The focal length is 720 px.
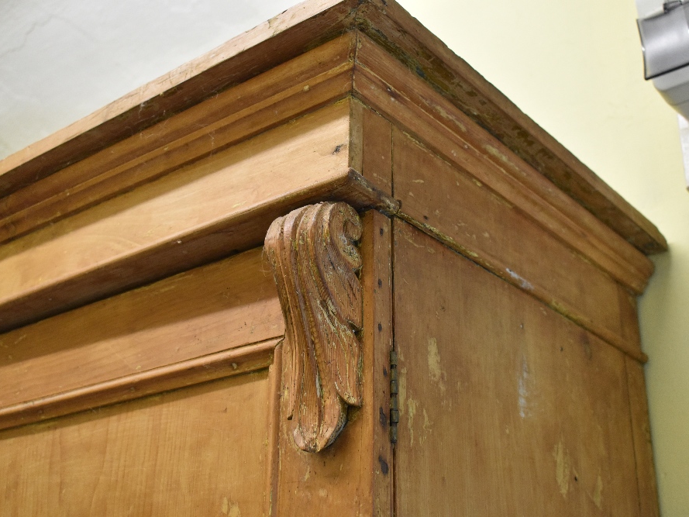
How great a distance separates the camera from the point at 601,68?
1.24 m

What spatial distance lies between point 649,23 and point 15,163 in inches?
31.8

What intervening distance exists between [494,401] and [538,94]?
763mm

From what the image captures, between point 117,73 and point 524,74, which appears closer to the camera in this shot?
point 524,74

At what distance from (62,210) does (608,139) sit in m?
0.85

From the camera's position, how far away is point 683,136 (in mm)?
1071

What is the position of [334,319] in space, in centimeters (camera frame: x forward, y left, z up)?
(59, 1, -5)

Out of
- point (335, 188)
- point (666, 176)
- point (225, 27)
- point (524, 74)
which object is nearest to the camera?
point (335, 188)

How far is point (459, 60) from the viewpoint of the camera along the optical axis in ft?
2.31

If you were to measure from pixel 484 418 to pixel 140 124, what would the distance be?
46 cm

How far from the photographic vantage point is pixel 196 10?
5.84 ft

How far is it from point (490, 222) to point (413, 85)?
178 millimetres

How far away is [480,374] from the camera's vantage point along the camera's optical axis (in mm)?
695

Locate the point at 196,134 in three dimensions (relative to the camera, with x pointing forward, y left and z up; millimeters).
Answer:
(742, 152, 127)

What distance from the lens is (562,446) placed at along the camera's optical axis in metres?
0.79

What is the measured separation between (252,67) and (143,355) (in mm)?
319

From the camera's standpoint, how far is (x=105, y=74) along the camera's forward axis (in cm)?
186

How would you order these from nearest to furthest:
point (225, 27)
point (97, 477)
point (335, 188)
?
1. point (335, 188)
2. point (97, 477)
3. point (225, 27)

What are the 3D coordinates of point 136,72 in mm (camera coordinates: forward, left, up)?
(1864, 534, 478)

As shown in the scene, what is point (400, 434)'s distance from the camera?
0.58 metres

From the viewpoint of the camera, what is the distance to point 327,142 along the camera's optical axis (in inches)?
25.3

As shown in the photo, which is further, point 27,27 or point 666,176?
point 27,27

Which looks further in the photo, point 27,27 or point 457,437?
point 27,27
